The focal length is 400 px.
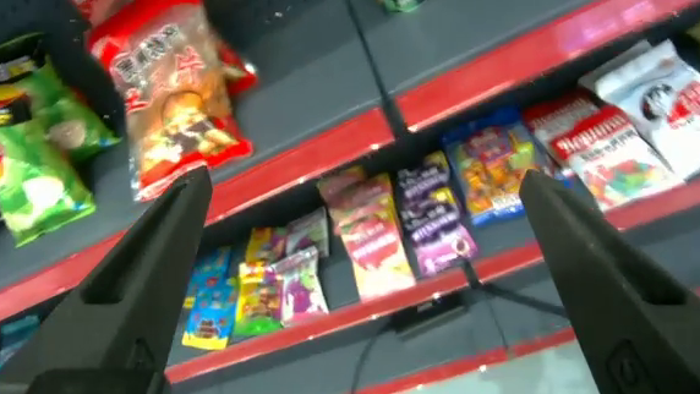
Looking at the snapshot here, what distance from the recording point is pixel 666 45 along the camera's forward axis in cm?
71.8

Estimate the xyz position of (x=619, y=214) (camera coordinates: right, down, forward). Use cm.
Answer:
(44.0, 2.9, 67.1)

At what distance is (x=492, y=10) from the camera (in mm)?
426

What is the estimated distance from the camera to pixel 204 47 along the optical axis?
19.55 inches

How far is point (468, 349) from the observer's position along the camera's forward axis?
1.006m

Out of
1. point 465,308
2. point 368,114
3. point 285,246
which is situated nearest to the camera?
point 368,114

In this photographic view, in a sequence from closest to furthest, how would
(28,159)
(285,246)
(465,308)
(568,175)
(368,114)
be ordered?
(368,114)
(28,159)
(568,175)
(285,246)
(465,308)

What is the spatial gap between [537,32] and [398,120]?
0.497 ft

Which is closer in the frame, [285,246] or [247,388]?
[285,246]

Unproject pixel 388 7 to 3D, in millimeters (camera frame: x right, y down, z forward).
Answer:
(48, -236, 510)

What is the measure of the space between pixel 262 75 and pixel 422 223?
404 millimetres

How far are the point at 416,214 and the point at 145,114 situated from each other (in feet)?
1.665

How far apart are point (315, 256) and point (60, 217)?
436 mm

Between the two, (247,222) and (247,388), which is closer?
(247,222)

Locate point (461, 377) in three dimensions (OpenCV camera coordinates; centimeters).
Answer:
(29.2, 47.4, 106.0)

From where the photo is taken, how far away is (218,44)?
0.548 metres

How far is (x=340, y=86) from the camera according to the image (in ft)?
1.539

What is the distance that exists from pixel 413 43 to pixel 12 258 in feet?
2.130

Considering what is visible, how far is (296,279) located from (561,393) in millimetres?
697

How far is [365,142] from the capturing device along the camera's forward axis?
0.435 m

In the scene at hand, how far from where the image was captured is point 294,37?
0.592 metres

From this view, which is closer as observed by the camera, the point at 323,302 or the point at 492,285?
the point at 323,302

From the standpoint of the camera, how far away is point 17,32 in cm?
59.1
